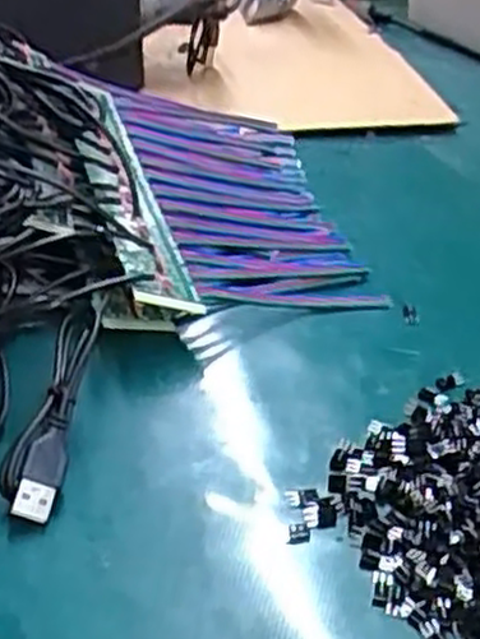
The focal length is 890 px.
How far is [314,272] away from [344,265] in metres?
0.017

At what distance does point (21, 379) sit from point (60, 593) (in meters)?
0.116

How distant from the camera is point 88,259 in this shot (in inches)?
16.48

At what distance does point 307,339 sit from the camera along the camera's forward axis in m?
0.395

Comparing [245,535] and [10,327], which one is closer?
[245,535]

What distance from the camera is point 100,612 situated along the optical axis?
0.922 feet

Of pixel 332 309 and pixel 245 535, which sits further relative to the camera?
pixel 332 309

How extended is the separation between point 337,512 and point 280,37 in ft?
1.538

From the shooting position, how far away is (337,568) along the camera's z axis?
0.966 ft

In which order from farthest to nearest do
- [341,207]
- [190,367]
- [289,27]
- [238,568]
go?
[289,27], [341,207], [190,367], [238,568]

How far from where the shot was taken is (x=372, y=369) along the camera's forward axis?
0.382 m

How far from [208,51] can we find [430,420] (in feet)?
1.220

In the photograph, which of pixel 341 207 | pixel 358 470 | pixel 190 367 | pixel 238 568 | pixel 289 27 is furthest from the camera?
pixel 289 27

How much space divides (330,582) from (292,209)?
23.7 cm

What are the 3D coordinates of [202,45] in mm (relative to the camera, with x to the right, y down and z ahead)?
(-23, -179, 634)

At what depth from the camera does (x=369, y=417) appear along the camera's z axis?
35.7cm

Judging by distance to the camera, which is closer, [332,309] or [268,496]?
[268,496]

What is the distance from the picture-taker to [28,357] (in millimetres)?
380

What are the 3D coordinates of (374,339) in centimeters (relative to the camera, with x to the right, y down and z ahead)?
(6.0, 0.9, 39.8)

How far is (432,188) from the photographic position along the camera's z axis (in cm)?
53.1

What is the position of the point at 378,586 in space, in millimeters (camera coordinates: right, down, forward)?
(46, 88, 286)

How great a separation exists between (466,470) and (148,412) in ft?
0.420

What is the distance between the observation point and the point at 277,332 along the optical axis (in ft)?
1.319
